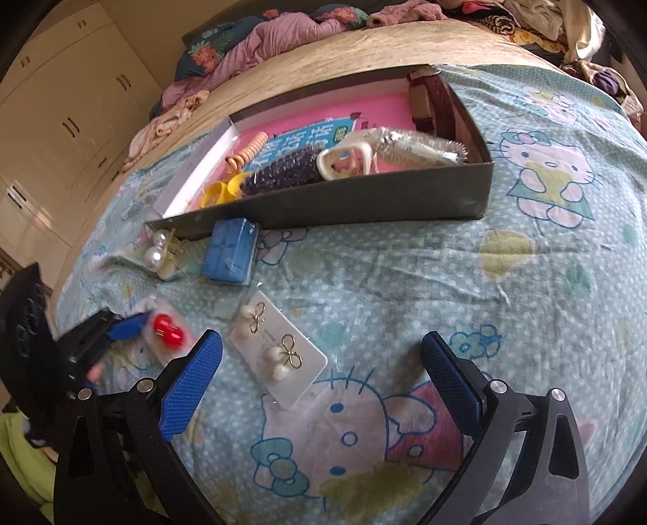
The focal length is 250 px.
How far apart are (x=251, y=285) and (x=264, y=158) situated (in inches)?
5.92

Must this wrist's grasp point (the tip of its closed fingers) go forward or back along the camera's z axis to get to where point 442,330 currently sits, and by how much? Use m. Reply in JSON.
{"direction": "back", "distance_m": 0.021}

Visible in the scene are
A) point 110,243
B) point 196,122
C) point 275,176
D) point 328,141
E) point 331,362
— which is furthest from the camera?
point 196,122

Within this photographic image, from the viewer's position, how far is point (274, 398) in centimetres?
12.1

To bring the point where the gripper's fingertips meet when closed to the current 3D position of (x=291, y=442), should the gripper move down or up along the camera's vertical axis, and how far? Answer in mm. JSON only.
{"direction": "down", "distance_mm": 55}

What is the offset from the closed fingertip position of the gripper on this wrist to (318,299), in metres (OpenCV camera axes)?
(-0.003, -0.017, 0.014)

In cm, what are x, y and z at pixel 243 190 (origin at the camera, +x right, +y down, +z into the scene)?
(-5.6, -5.4, 16.7)

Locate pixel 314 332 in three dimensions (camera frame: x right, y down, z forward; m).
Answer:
(-0.004, 0.037, 0.135)

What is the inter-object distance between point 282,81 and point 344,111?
37.2 centimetres

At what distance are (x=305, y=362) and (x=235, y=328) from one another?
0.055 metres

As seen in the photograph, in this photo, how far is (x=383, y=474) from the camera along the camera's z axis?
0.080 metres

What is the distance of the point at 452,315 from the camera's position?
0.358 feet

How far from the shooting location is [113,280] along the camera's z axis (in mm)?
256

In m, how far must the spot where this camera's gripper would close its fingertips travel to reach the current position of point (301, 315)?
0.020

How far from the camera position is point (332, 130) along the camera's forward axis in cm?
22.8

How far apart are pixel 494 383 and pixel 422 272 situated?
73 millimetres

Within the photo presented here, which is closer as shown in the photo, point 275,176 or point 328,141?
point 275,176

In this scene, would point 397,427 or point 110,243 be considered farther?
point 110,243

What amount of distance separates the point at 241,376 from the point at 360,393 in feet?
0.237

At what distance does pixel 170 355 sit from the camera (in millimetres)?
148

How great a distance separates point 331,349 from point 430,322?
0.175 ft

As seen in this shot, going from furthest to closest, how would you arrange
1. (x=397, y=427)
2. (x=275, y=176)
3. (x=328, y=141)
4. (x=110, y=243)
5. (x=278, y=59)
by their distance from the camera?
1. (x=278, y=59)
2. (x=110, y=243)
3. (x=328, y=141)
4. (x=275, y=176)
5. (x=397, y=427)

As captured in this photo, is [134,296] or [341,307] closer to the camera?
[341,307]

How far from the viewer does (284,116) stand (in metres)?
0.306

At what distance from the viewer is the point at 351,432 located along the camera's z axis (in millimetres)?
98

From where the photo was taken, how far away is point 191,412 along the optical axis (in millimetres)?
74

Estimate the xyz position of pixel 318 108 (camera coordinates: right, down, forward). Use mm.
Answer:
(-3, -206, 281)
